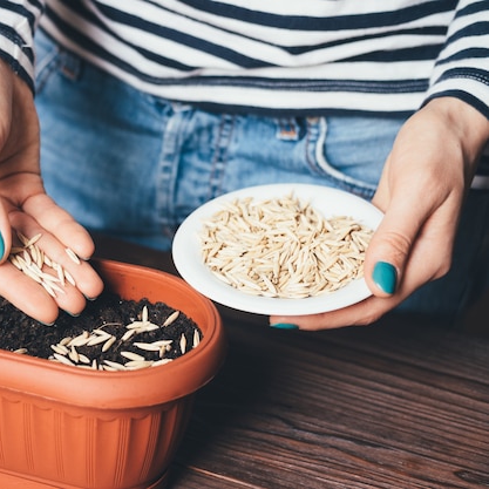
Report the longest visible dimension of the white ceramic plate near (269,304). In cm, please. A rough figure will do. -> 12 centimetres
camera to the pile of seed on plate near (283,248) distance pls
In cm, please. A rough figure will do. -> 71 centimetres
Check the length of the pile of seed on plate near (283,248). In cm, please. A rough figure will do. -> 9 centimetres
